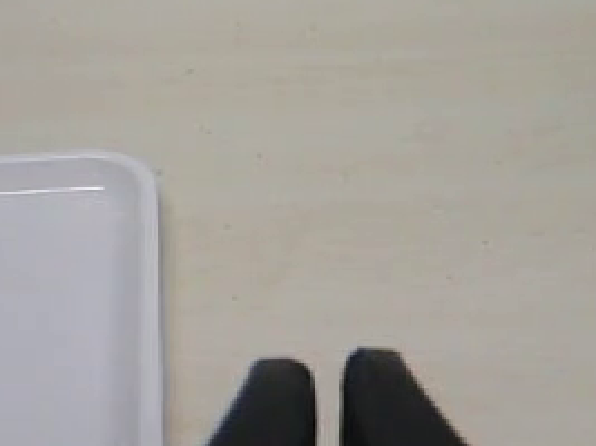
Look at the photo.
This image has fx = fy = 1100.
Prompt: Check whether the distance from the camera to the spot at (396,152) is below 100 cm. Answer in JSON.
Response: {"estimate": true}

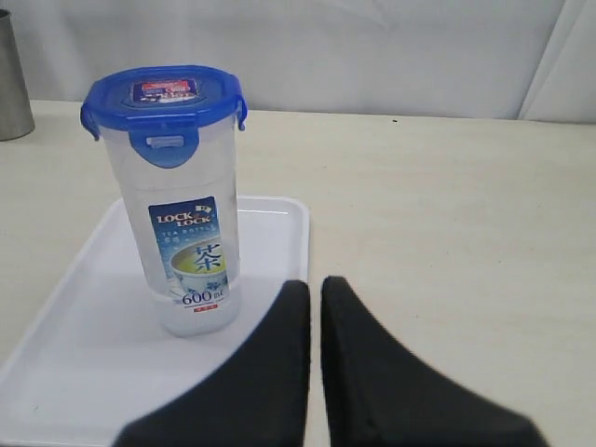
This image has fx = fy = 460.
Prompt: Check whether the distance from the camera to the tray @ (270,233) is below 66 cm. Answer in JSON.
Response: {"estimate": true}

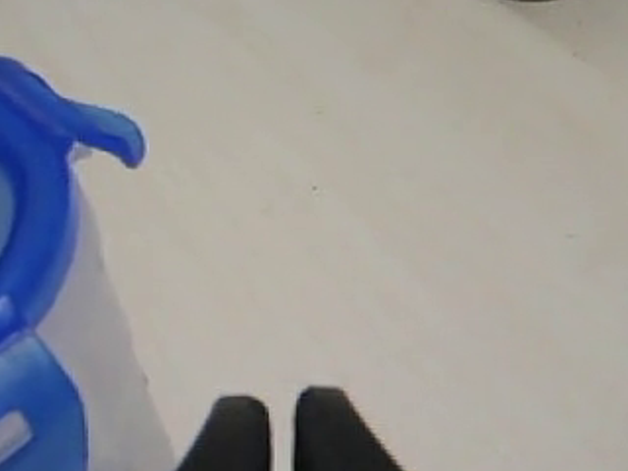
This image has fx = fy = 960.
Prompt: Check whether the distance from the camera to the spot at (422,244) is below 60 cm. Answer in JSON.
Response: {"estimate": true}

